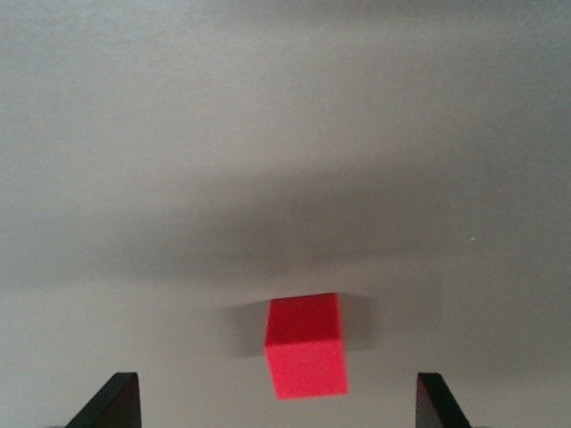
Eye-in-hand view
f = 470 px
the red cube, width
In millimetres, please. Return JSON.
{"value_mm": 35}
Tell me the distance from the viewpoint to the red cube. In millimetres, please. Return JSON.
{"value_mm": 203}
